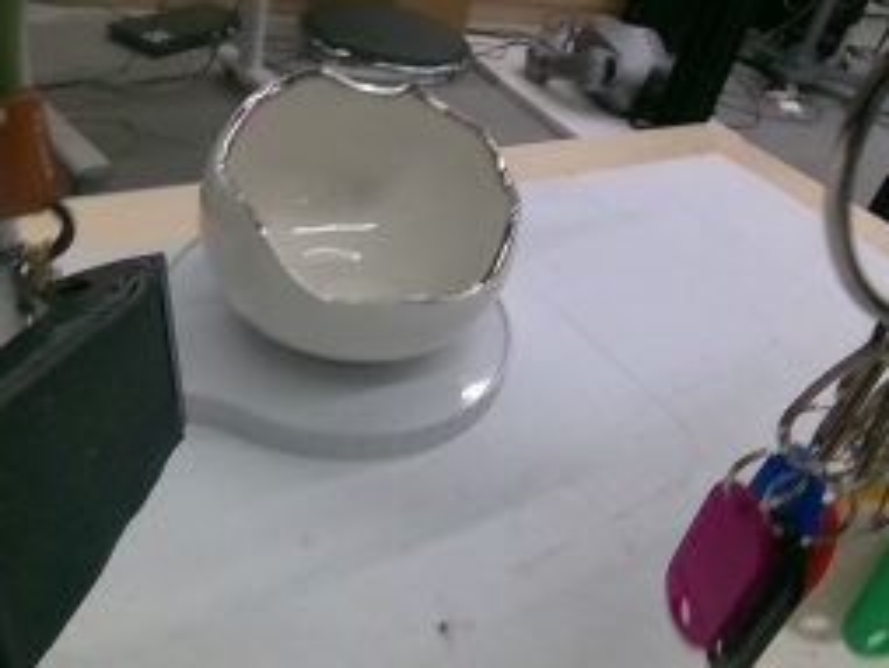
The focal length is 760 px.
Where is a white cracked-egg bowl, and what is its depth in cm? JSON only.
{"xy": [358, 239], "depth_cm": 38.0}
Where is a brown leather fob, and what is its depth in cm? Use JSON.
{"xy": [1, 145], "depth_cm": 20.8}
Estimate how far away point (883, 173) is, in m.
2.78
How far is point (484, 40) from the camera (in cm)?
286.4
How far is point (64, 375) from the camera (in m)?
0.07
